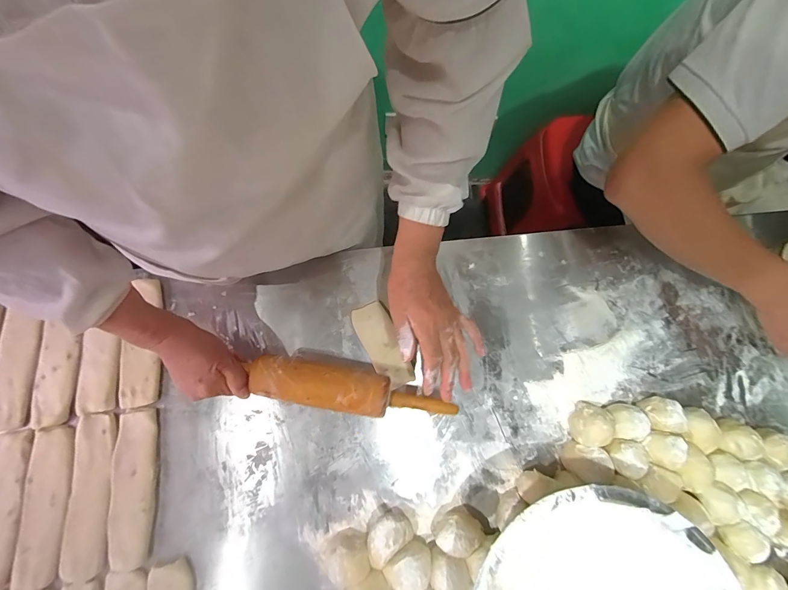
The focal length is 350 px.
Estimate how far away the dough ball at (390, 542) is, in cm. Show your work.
Edges: (369, 559), (410, 519)
True size ≈ 7.2 cm
Apparent size = √((410 − 369)² + (559 − 519)²) = 57 px
Distance from the camera = focal length × true size ÷ apparent size = 350 × 7.2 ÷ 57 = 44.2 cm
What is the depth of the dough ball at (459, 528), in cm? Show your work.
Edges: (435, 517), (470, 556)
True size ≈ 6.6 cm
Apparent size = √((470 − 435)² + (556 − 517)²) = 52 px
Distance from the camera = focal length × true size ÷ apparent size = 350 × 6.6 ÷ 52 = 44.4 cm
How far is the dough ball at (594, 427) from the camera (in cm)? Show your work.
Edges: (568, 424), (614, 424)
True size ≈ 6.3 cm
Apparent size = 614 − 568 = 46 px
Distance from the camera = focal length × true size ÷ apparent size = 350 × 6.3 ÷ 46 = 47.9 cm
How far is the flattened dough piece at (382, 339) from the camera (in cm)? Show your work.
Edges: (363, 305), (401, 386)
True size ≈ 12.9 cm
Apparent size = √((401 − 363)² + (386 − 305)²) = 89 px
Distance from the camera = focal length × true size ÷ apparent size = 350 × 12.9 ÷ 89 = 50.7 cm
